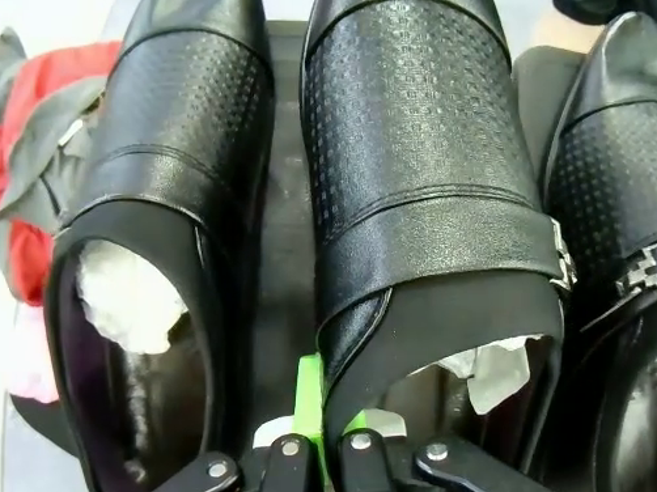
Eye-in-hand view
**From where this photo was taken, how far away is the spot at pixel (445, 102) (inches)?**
4.9 in

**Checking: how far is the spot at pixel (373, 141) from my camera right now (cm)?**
12.7 cm

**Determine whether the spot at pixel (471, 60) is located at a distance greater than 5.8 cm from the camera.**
Yes

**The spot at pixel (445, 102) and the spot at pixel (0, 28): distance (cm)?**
232.7 cm

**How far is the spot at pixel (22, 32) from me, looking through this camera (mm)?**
1595 mm

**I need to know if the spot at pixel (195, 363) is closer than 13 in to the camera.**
Yes

